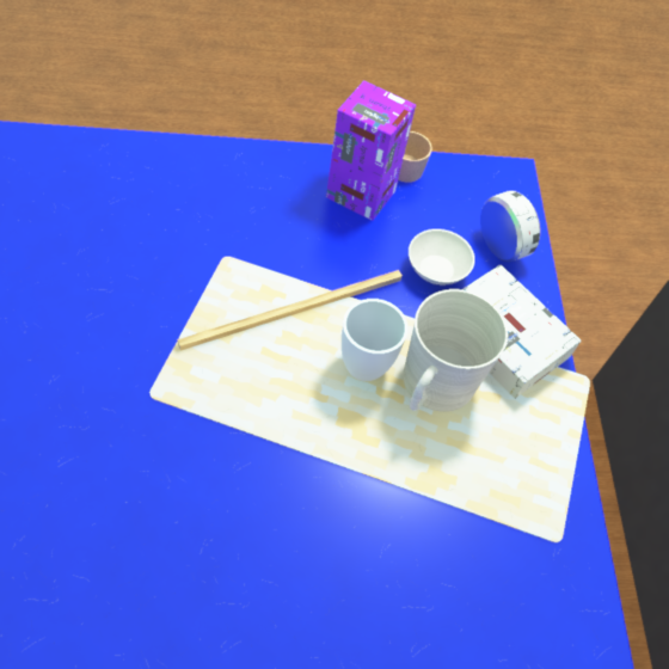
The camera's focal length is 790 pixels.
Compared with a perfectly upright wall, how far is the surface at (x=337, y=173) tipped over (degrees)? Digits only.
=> 0
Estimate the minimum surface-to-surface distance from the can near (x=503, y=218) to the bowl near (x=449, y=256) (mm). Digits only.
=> 40
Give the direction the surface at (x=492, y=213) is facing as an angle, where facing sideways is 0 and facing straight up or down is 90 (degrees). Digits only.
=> 0
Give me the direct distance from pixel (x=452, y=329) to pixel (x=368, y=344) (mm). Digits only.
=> 98
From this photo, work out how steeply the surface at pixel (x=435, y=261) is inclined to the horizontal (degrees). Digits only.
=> 3
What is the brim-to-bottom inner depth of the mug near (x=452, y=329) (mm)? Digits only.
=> 103
